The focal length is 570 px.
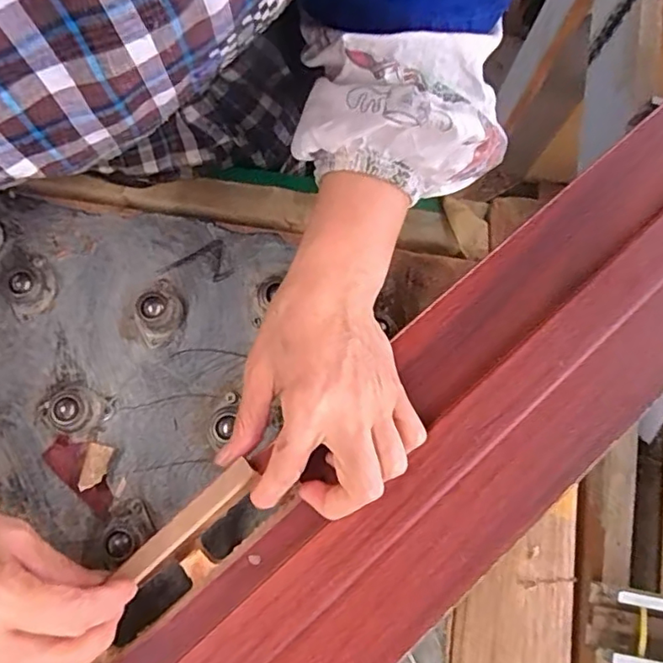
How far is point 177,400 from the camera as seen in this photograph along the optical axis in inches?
14.34

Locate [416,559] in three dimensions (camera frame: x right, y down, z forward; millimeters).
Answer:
(47, 124, 310)

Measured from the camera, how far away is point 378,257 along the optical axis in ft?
1.028

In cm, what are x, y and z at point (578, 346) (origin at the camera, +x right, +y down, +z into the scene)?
(14.2, 0.8, 32.7)

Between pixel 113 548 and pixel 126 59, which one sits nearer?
pixel 126 59

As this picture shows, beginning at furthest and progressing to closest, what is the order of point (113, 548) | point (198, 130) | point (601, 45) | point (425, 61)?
point (601, 45) > point (198, 130) > point (113, 548) > point (425, 61)

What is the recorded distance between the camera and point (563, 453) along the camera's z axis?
1.077 feet

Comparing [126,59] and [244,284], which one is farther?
[244,284]

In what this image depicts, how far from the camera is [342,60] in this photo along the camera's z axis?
0.940ft

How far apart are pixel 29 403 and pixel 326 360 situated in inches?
8.17

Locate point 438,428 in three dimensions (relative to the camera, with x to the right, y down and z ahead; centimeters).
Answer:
(6.0, 5.4, 31.9)

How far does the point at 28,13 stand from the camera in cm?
17.5

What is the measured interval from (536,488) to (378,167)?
200mm

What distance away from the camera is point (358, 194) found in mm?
301

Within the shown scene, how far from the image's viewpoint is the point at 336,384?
0.281m

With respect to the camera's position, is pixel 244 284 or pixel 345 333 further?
pixel 244 284

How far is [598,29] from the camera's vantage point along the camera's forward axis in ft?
1.874

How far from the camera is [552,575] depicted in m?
0.344

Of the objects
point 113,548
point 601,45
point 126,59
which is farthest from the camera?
point 601,45

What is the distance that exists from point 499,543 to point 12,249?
0.361 m

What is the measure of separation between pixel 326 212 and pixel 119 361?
0.172 m

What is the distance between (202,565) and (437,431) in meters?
0.149

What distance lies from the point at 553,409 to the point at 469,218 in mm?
150
